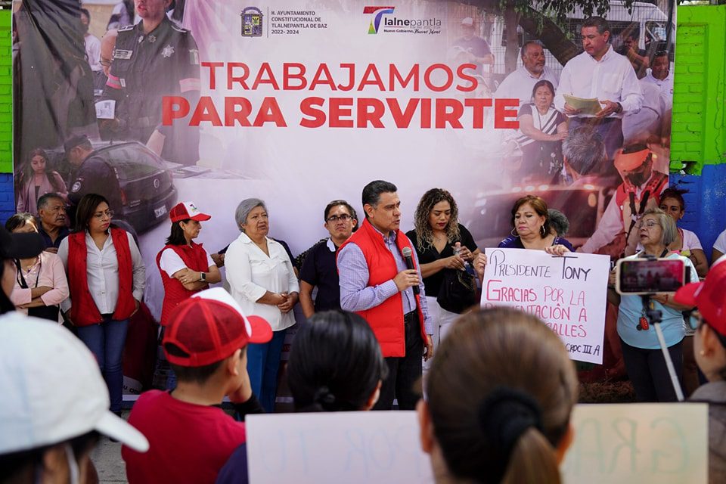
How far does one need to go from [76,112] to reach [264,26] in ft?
5.88

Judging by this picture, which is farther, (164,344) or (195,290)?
(195,290)

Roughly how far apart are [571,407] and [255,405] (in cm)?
138

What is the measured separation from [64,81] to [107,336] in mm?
2233

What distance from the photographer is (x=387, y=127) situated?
18.6 feet

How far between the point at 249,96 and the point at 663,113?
3.57 m

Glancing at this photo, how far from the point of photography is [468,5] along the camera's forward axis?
557 centimetres

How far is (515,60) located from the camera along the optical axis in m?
5.61

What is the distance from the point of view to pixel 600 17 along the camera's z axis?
556cm

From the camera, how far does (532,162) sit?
5.66 metres

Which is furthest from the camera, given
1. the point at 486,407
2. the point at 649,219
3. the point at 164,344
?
the point at 649,219

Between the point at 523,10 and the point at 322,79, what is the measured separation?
182 cm

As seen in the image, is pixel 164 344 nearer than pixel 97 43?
Yes

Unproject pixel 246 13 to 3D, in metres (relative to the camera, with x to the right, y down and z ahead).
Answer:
(-1.00, -1.96, 5.61)

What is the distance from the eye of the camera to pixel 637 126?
561 centimetres

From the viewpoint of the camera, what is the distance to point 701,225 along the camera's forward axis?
5906 mm

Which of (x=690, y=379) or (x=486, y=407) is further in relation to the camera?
(x=690, y=379)

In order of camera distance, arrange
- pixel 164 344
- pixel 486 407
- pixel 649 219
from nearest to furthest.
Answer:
pixel 486 407 < pixel 164 344 < pixel 649 219

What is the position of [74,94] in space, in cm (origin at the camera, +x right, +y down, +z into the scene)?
(-250, -128, 566)

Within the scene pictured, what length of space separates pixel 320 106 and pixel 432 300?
1933 mm

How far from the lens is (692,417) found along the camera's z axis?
1631 mm

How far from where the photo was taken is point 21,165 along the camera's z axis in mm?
5688

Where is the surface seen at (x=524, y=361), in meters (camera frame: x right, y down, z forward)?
(0.28, 0.21, 1.14)
